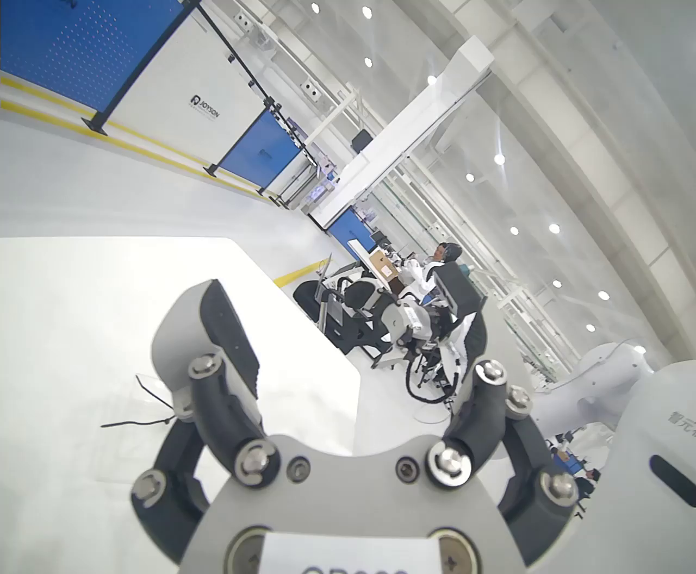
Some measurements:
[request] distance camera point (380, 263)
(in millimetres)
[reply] Looks like 2709 millimetres.
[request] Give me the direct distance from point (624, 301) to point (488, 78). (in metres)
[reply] Estimated: 5.136 metres.
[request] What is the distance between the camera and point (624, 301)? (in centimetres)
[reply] About 494.7 centimetres from the camera.
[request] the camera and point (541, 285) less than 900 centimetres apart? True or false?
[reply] true
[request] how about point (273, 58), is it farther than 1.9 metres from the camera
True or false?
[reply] true
